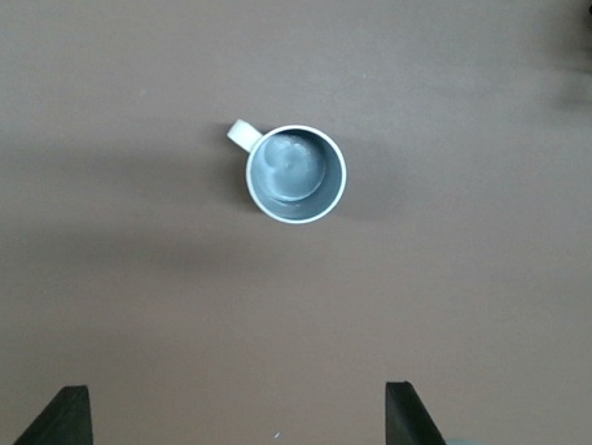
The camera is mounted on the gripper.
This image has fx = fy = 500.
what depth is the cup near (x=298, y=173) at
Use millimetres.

510

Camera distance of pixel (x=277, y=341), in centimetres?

54.9

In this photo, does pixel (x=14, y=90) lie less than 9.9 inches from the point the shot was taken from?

No.

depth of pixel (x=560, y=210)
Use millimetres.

536

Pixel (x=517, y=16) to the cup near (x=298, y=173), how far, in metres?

0.264

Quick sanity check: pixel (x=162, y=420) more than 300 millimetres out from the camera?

Yes.

